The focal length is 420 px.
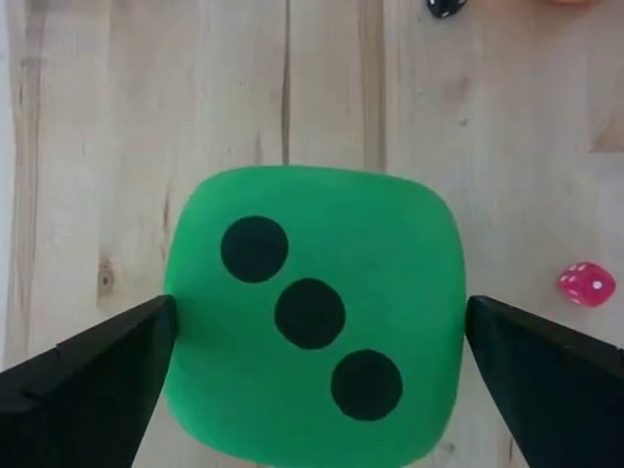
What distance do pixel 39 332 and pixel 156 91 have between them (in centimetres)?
12.4

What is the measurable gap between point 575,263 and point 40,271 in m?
0.237

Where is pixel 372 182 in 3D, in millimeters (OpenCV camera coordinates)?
(15, -13, 110)

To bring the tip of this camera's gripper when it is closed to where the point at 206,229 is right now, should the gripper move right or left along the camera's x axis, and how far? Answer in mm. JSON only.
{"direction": "left", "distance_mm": 30}

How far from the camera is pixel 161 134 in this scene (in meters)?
0.192

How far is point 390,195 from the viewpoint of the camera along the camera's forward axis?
0.109 m

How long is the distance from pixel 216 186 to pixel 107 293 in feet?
0.353

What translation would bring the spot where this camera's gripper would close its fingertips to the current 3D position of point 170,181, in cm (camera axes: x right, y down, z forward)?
(-6.8, -4.4, 8.0)

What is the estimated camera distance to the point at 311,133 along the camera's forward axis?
0.626 feet

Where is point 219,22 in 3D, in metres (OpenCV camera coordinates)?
(-0.044, -0.100, 0.196)

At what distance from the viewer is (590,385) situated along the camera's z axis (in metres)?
0.072

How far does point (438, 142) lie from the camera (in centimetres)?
19.0

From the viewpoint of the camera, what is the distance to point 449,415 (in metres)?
0.106

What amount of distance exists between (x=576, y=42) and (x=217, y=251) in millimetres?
188

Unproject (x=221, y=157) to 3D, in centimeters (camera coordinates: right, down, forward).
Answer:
(-4.1, -3.5, 19.0)

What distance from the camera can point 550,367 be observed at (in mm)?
81

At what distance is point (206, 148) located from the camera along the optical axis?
19.1 cm

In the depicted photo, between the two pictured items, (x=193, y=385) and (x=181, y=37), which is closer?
(x=193, y=385)

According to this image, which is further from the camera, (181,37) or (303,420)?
(181,37)

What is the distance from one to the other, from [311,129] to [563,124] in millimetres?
110

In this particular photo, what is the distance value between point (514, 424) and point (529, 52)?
0.548 ft

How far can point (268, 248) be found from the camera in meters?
0.105

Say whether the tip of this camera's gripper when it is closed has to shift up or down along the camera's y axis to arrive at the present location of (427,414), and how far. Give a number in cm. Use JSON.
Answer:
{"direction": "down", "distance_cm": 2.4}

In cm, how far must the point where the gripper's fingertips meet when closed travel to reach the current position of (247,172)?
4.2
